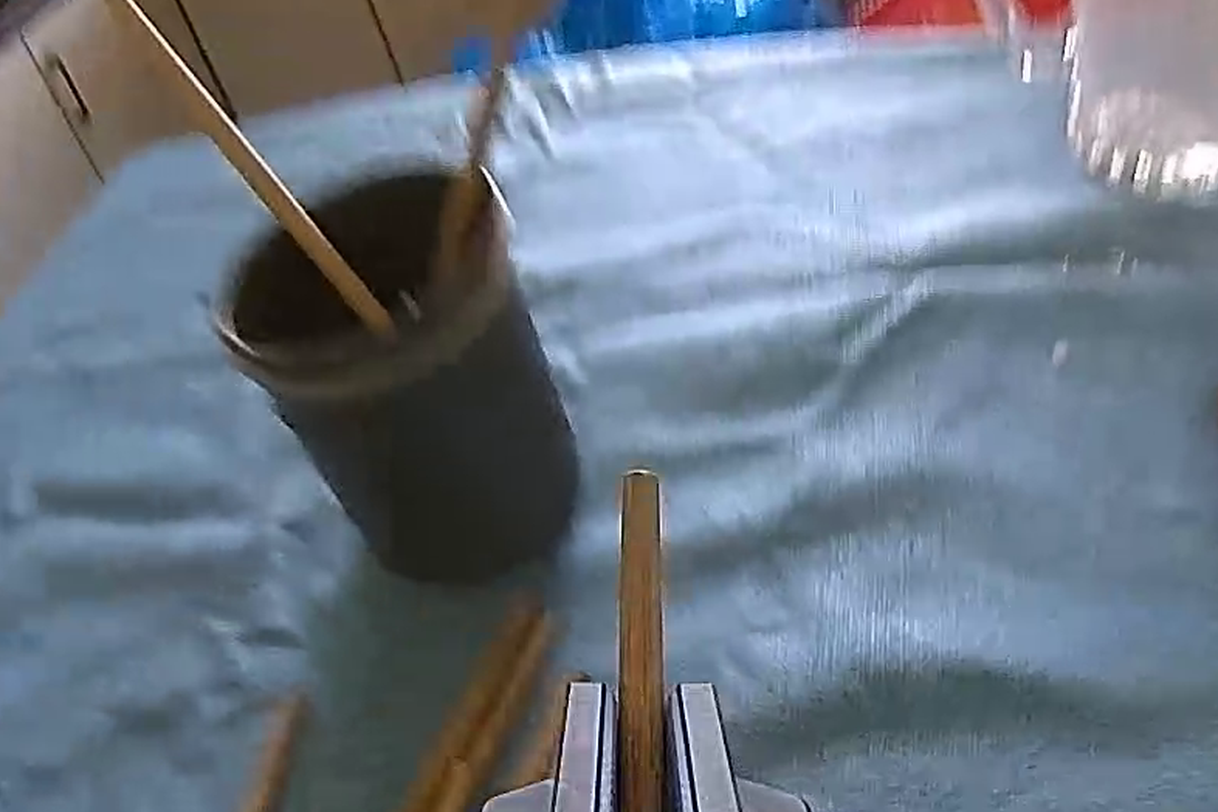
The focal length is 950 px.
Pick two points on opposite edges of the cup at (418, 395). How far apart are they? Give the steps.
Actual size ≈ 12.2 cm
Opposite edges: (327, 198), (501, 574)
Apparent size = √((501 - 327)² + (574 - 198)²) = 414 px
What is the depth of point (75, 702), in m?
0.286
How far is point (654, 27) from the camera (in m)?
0.717
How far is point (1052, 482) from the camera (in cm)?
26.4
